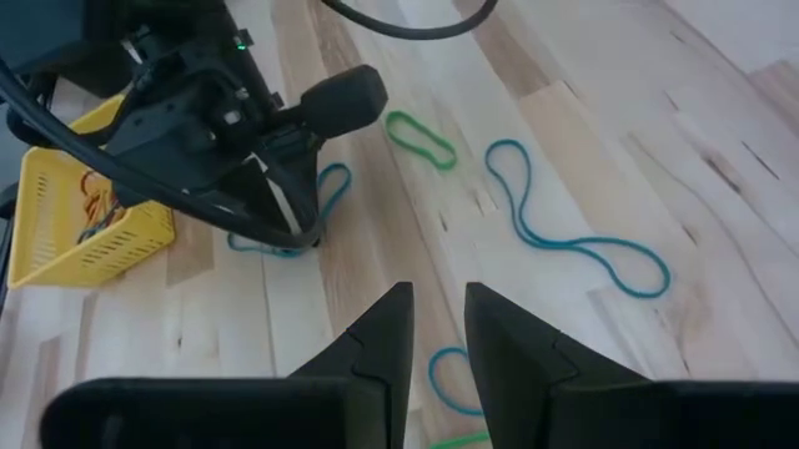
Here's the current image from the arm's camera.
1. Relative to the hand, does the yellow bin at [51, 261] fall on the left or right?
From the hand's current position, the yellow bin is to the left.
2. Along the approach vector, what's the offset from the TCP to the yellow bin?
The axial distance from the jaws to the yellow bin is 205 mm.
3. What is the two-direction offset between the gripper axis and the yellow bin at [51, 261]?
To center the yellow bin at [51, 261] on the tool axis, the gripper moves 301 mm to the left and 87 mm down.
